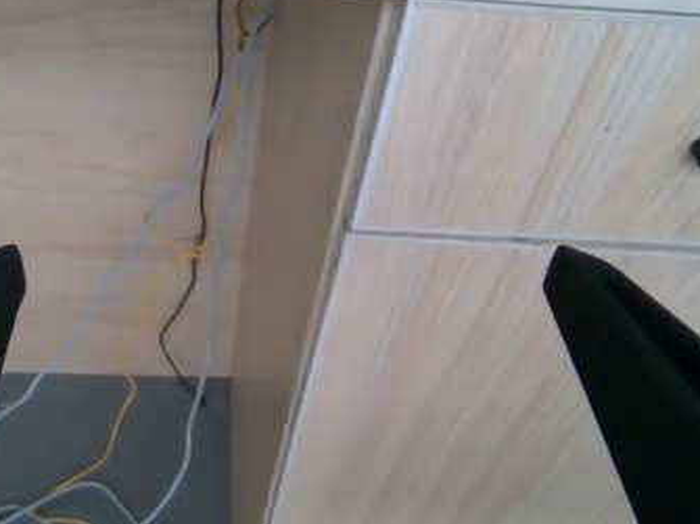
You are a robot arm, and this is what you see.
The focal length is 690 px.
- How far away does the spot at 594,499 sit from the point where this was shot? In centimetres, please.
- 66.0 centimetres.
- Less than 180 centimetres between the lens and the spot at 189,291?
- Yes.
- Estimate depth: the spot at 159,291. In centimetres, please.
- 103.9 centimetres.
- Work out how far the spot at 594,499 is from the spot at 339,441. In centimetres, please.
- 26.9 centimetres.
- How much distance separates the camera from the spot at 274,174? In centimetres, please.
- 67.1 centimetres.
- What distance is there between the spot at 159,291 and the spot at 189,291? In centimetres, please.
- 4.6 centimetres.
